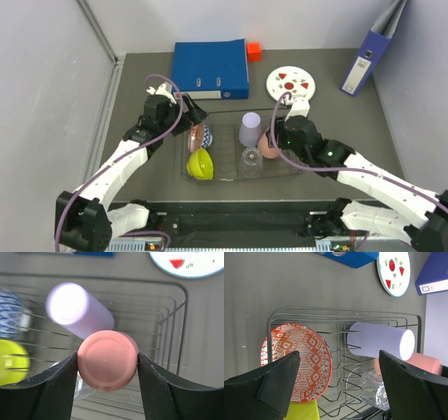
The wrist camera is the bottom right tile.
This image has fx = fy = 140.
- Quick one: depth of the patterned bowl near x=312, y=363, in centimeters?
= 24
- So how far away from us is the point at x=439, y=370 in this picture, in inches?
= 12
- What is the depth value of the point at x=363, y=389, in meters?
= 0.30
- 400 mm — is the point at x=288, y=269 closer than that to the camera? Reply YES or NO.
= YES
